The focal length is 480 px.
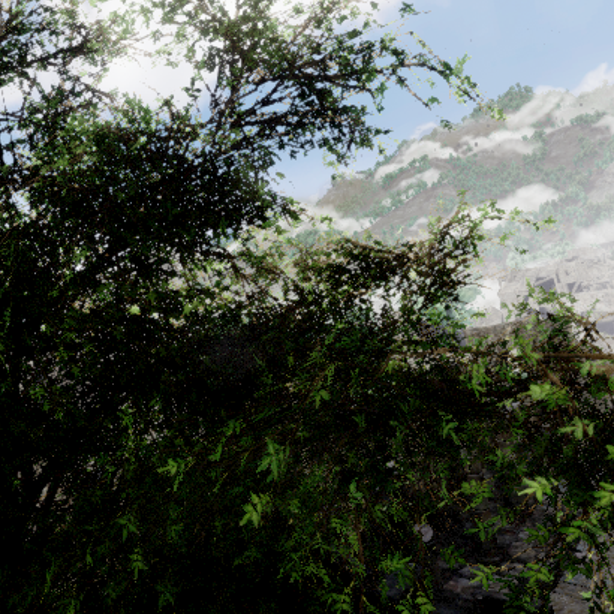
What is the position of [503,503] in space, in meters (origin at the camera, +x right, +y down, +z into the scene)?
(7.01, 7.04, 19.62)

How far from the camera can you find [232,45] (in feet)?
9.63

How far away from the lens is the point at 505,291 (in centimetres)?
8048

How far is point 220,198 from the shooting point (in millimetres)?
3783

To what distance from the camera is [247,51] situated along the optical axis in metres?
2.86

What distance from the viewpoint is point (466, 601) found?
6298 millimetres

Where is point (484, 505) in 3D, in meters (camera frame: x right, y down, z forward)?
(5.11, 5.75, 15.83)

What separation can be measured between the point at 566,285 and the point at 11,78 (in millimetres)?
87247

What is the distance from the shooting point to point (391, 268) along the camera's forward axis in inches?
249

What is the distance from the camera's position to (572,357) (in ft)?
8.80

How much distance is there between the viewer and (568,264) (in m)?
78.5

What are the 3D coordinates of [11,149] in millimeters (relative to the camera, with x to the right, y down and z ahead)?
(-3272, -1744, 4766)

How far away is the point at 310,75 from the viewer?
3361 millimetres

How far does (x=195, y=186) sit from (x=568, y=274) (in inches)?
3446
